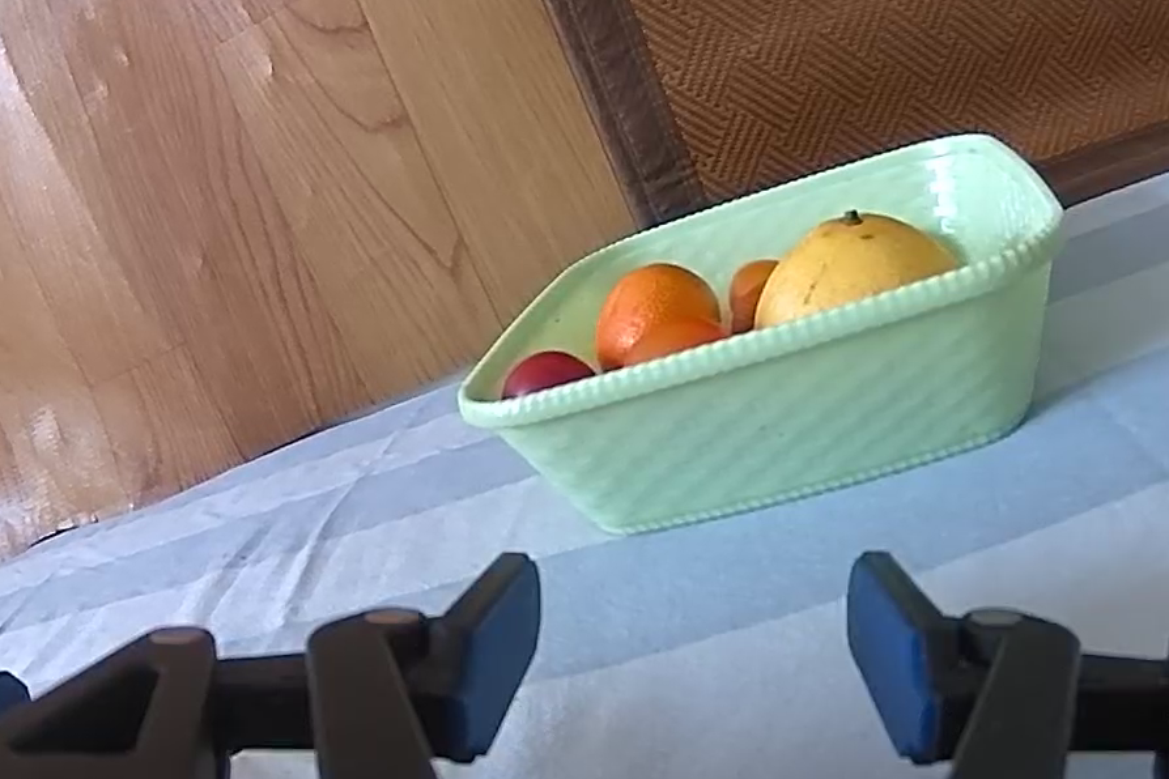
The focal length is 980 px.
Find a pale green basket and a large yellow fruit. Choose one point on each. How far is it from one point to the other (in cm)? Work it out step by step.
Pale green basket: at (910, 374), depth ≈ 23.1 cm
Large yellow fruit: at (853, 256), depth ≈ 24.5 cm
Gap across the image ≈ 3.2 cm
Depth gap = 24.5 - 23.1 = 1.4 cm
Total distance = √(gap across the image² + depth gap²) = √(3.2² + 1.4²) = 3.5 cm
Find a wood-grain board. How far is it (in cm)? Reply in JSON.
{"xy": [126, 109], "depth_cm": 47.2}
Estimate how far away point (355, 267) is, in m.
0.510
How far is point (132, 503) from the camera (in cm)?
53.3
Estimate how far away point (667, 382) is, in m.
0.230
